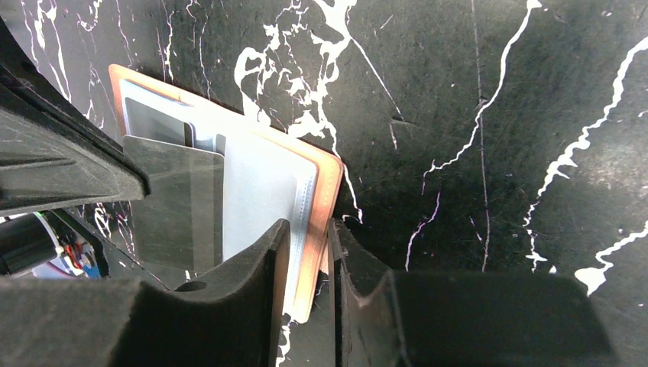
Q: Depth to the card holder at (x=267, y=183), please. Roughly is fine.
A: 0.16 m from the camera.
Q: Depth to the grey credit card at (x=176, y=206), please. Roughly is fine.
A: 0.19 m from the camera.
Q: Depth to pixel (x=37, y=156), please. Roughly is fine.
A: 0.16 m from the camera.
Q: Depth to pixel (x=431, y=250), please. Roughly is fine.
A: 0.13 m from the camera.
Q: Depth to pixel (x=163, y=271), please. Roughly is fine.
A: 0.28 m from the camera.
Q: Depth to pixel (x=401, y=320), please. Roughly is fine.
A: 0.03 m from the camera.
